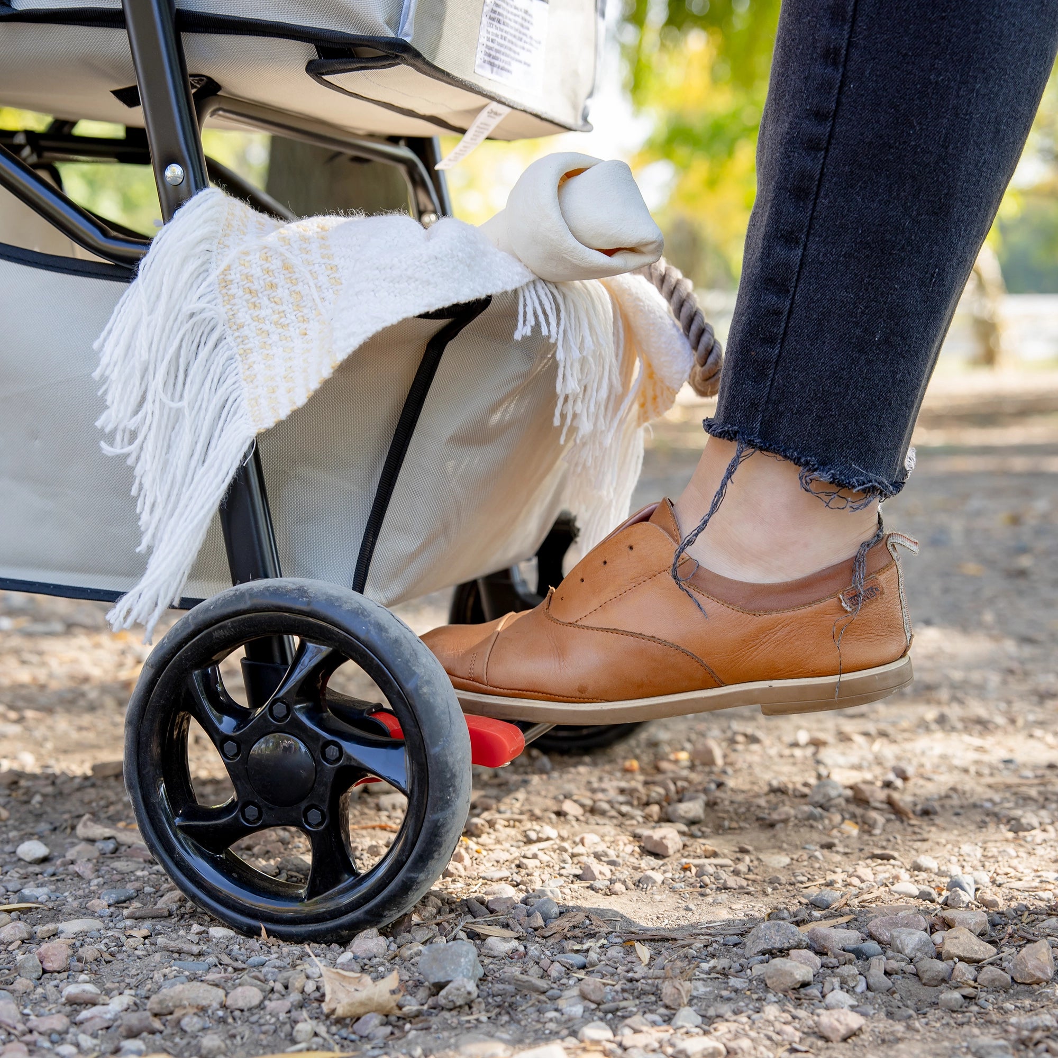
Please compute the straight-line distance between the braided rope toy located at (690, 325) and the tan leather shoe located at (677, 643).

approx. 196 mm

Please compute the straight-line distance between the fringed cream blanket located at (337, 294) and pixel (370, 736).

approx. 222 mm

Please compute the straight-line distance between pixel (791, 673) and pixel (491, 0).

approx. 403 mm

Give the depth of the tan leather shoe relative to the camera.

approx. 825 mm

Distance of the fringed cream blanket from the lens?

approx. 789 mm

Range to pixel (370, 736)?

approx. 776 mm

